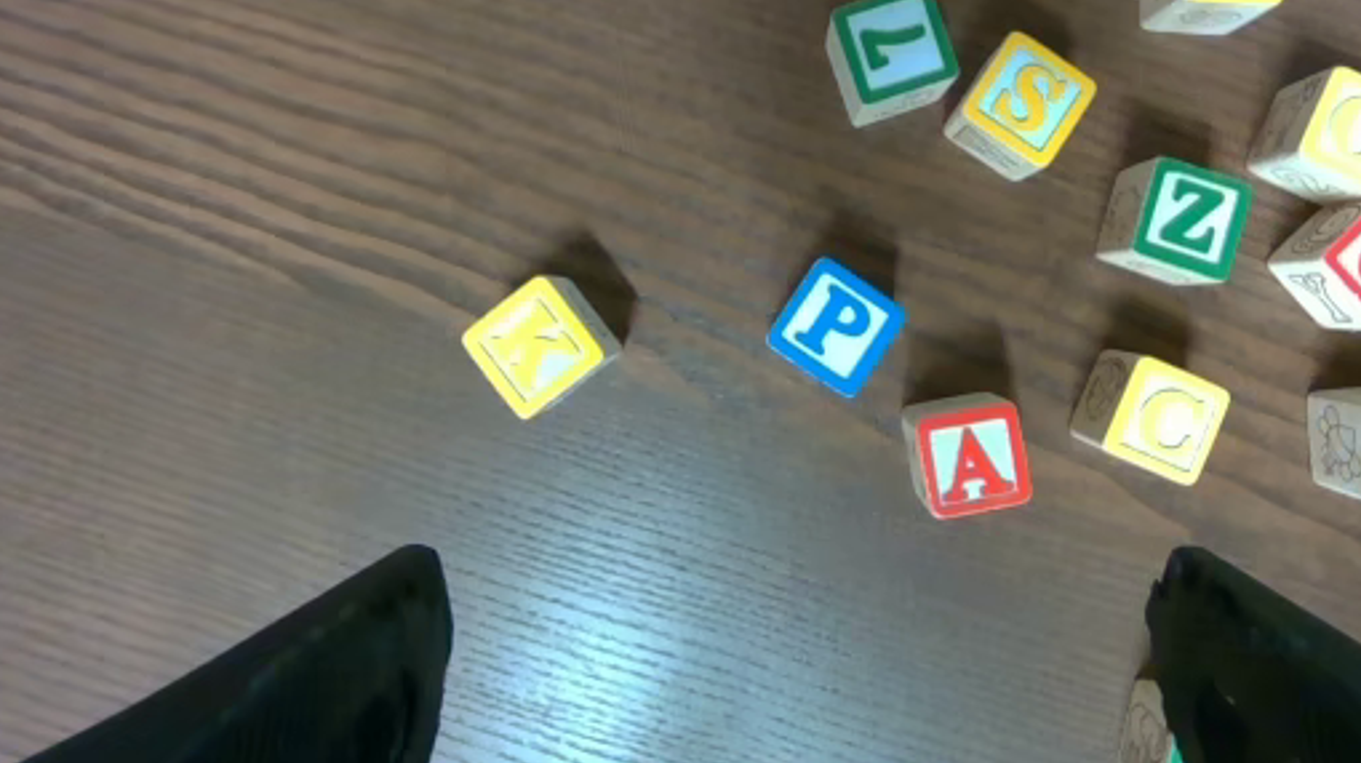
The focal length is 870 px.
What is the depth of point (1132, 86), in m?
0.280
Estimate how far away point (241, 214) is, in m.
0.272
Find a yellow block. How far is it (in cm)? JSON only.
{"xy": [1170, 412], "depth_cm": 24.8}
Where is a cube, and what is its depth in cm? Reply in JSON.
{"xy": [1335, 140], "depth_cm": 25.1}
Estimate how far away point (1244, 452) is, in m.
0.279
